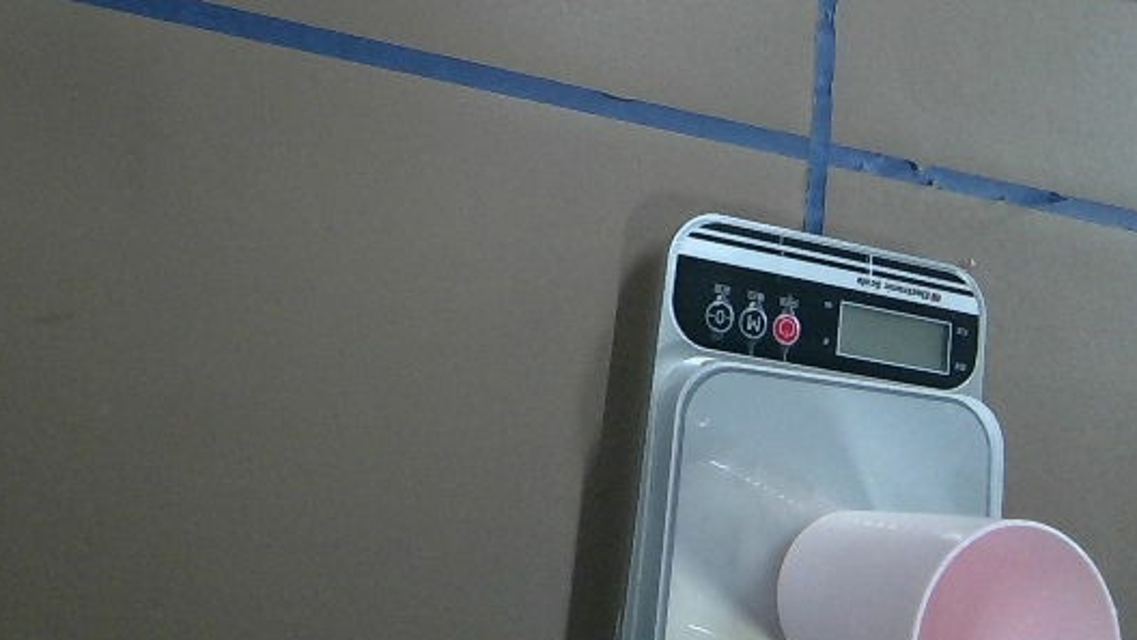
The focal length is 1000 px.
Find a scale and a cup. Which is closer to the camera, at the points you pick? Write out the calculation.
Scale: at (819, 365), depth: about 39.0 cm
Cup: at (905, 602), depth: about 28.3 cm
Compare the depths: 28.3 < 39.0
Closer to the camera: cup
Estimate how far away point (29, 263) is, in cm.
31.7
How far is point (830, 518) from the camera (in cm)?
35.5
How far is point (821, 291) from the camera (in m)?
0.395
